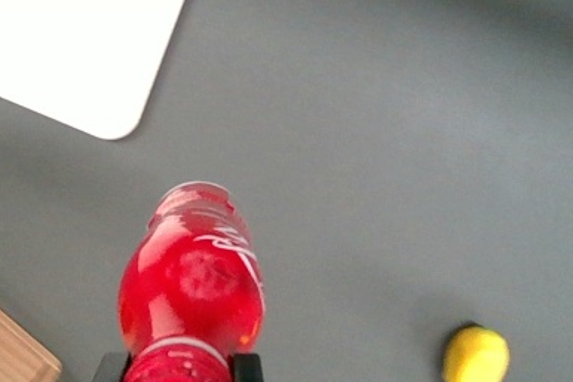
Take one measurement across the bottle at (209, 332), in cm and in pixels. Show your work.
Physical span ≈ 4.2 cm
Endpoints: (122, 332), (257, 333)
Span in pixels = sqrt((257 - 122)^2 + (333 - 332)^2) = 135 px
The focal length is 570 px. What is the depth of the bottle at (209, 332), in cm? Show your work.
Distance = focal length * physical span / span in pixels = 570 * 4.2 / 135 = 17.7 cm
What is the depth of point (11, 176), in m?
0.606
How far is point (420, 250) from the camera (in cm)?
59.7
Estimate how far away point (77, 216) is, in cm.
61.1
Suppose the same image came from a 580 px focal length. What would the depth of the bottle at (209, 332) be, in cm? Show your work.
Distance = focal length * physical span / span in pixels = 580 * 4.2 / 135 = 18.0 cm
